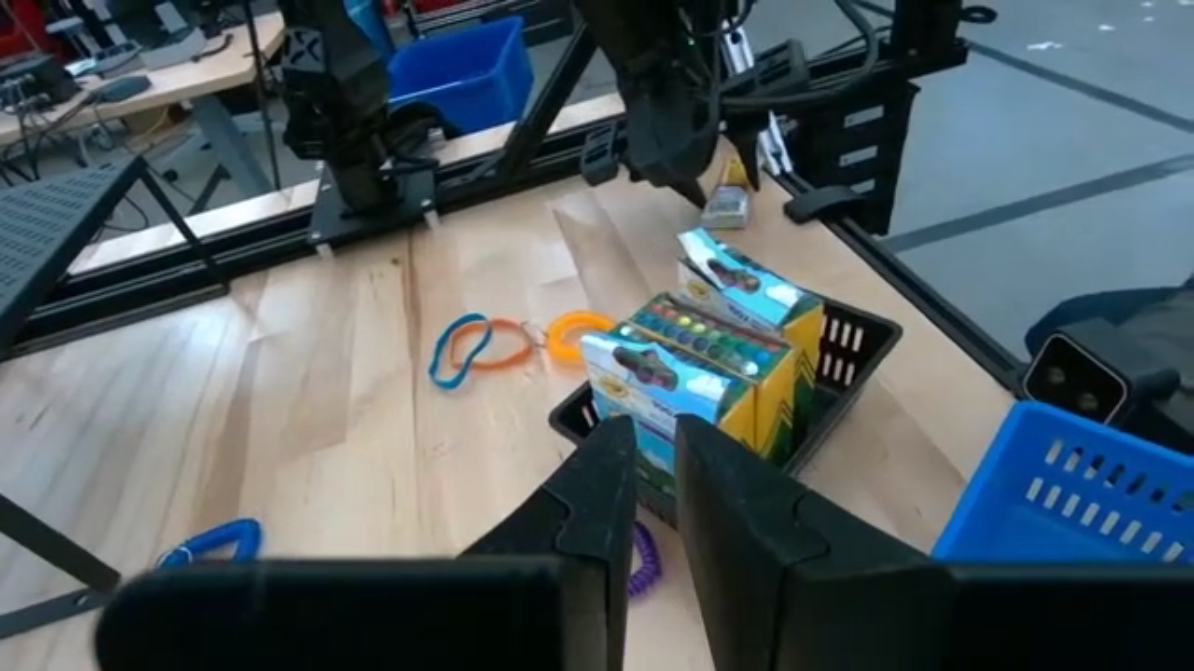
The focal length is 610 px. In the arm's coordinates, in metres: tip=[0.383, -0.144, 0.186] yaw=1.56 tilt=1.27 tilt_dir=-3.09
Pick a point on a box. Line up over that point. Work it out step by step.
Box: pixel (732, 287)
Going straight down, the gripper lands: below the image
Error right in the image: about 0.033 m
Error up in the image: about 0.154 m
Image right, in the arm's axes = (cos(yaw), sin(yaw)) = (cos(1.56), sin(1.56)) = (0.011, 1.000)
Image up, in the arm's axes = (-sin(yaw), cos(yaw)) = (-1.000, 0.011)
Move = error right * image right + error up * image up = 0.033 * (0.011, 1.000) + 0.154 * (-1.000, 0.011) = (-0.154, 0.035) m
Target = tip + move = (0.383, -0.144) + (-0.154, 0.035) = (0.229, -0.109) m
Distance to move = sqrt((-0.154)^2 + 0.035^2) = 0.158 m
Lined up already (within 0.02 m)? 0.158 >= 0.02, so no
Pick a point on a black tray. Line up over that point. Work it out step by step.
Black tray: pixel (579, 418)
Going straight down, the gripper lands: below the image
Error right in the image: about -0.051 m
Error up in the image: about 0.144 m
Image right, in the arm's axes = (cos(yaw), sin(yaw)) = (cos(1.56), sin(1.56)) = (0.011, 1.000)
Image up, in the arm's axes = (-sin(yaw), cos(yaw)) = (-1.000, 0.011)
Move = error right * image right + error up * image up = -0.051 * (0.011, 1.000) + 0.144 * (-1.000, 0.011) = (-0.145, -0.049) m
Target = tip + move = (0.383, -0.144) + (-0.145, -0.049) = (0.238, -0.193) m
Distance to move = sqrt((-0.145)^2 + (-0.049)^2) = 0.153 m
Lined up already (within 0.02 m)? 0.153 >= 0.02, so no
